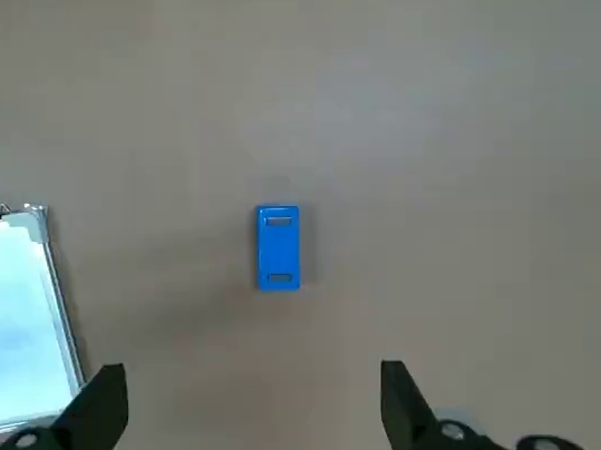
camera-to-pixel (574, 261) distance: 0.590 metres.
pixel (425, 371) camera range: 0.605 metres.
distance from camera to pixel (342, 221): 0.575 metres.
pixel (454, 230) distance from lens: 0.581 metres.
pixel (501, 46) distance from viewpoint: 0.551 metres.
sensor-to-pixel (97, 331) distance: 0.586 metres.
